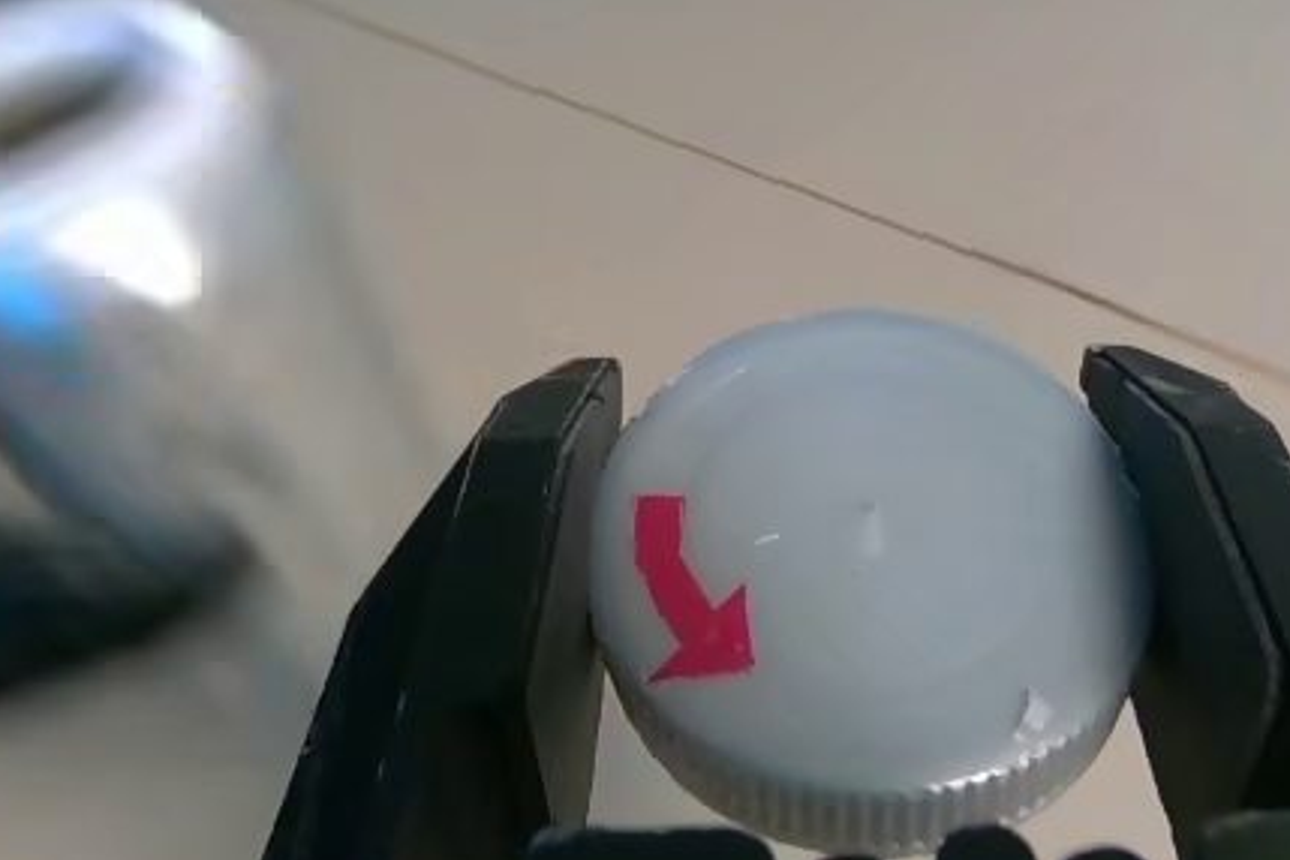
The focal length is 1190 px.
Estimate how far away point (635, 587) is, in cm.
10.0
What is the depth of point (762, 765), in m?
0.092
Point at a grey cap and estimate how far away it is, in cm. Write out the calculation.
Location: (867, 566)
Opposite edges: (594, 565), (1149, 600)
Apparent size = sqrt((1149 - 594)^2 + (600 - 565)^2) = 556 px
Physical size: about 4.8 cm
Distance = focal length * physical size / apparent size = 1190 * 4.8 / 556 = 10.3 cm
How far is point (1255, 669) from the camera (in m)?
0.082
